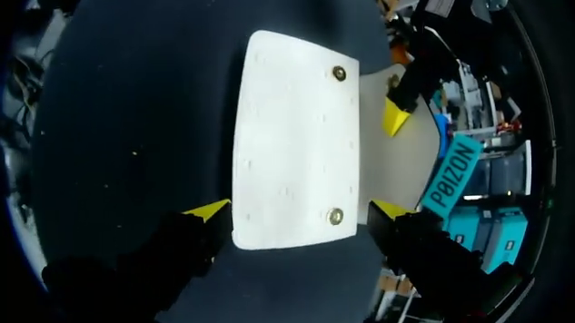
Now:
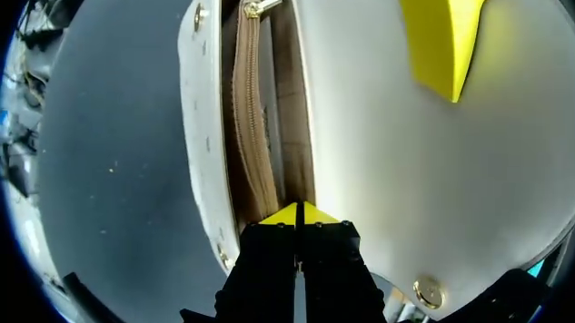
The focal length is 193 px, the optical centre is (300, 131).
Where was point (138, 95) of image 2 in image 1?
[170, 75]
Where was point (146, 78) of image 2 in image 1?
[179, 58]
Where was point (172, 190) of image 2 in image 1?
[204, 173]
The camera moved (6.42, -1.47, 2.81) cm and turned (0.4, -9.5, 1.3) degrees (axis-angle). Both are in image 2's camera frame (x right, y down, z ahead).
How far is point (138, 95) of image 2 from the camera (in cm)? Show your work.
Same point in image 1: (170, 75)
Lens distortion: too large to triangulate
Estimated depth ≈ 14.4 cm
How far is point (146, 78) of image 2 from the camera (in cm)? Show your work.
Same point in image 1: (179, 58)
Lens distortion: too large to triangulate
Estimated depth ≈ 14.9 cm
